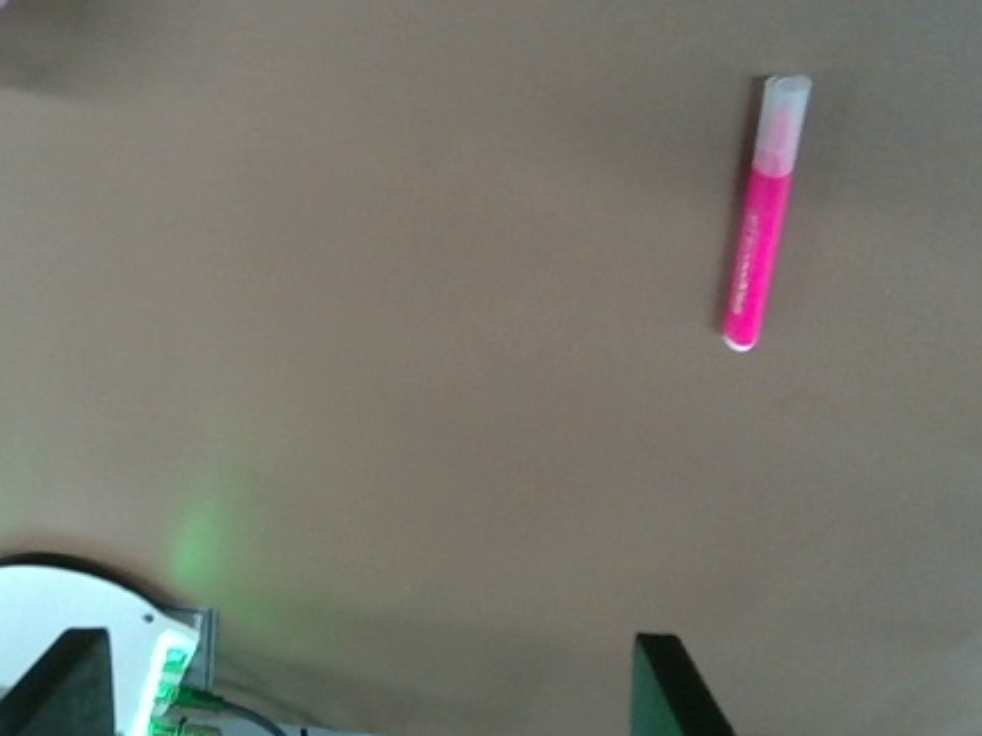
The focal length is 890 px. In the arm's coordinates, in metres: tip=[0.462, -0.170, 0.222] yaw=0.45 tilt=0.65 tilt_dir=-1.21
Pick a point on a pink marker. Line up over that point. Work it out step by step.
Pink marker: at (782, 105)
Where the gripper would land: (436, 120)
Error right in the image ≈ 0.125 m
Error up in the image ≈ 0.010 m
Image right, in the arm's axes = (cos(yaw), sin(yaw)) = (cos(0.45), sin(0.45)) = (0.900, 0.435)
Image up, in the arm's axes = (-sin(yaw), cos(yaw)) = (-0.435, 0.900)
Move = error right × image right + error up × image up = 0.125 × (0.900, 0.435) + 0.010 × (-0.435, 0.900) = (0.108, 0.063) m
Goal = tip + move = (0.462, -0.170) + (0.108, 0.063) = (0.570, -0.107) m
Distance to move = √(0.108² + 0.063²) = 0.125 m
Already lined up (within 0.02 m)? 0.125 ≥ 0.02, so no
